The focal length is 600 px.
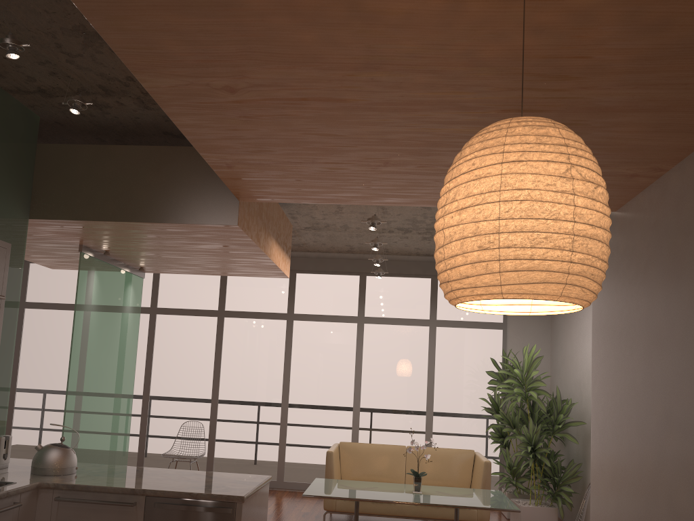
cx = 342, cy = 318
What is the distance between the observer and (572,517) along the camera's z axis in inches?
275

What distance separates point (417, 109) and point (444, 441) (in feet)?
20.5

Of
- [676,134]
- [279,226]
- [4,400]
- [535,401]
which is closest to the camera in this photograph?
[676,134]

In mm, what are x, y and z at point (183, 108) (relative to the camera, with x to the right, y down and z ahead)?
(-748, -985, 2810)

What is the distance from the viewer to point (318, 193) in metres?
3.98

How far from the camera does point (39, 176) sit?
441cm

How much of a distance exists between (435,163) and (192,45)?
154 centimetres

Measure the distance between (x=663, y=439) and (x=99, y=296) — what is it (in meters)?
4.68

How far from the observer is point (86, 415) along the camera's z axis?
213 inches

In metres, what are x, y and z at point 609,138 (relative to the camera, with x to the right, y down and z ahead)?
(1.29, -0.87, 2.89)

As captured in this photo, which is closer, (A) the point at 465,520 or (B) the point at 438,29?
(B) the point at 438,29

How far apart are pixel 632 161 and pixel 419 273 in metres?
5.37

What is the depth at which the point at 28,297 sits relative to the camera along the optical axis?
898cm

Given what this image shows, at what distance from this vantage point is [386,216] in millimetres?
6605

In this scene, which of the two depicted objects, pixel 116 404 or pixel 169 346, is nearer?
pixel 116 404

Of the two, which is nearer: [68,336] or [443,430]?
[443,430]

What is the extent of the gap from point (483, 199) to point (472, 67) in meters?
1.24

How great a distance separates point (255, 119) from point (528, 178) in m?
1.91

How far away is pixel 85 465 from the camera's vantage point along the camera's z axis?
4.08m

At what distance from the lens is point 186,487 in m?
3.49

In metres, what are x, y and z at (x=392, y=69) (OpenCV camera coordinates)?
(0.20, -0.98, 2.36)

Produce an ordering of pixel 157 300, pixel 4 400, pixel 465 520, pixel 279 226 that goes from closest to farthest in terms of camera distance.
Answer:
pixel 4 400, pixel 279 226, pixel 465 520, pixel 157 300

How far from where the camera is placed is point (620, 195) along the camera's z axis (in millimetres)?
3702
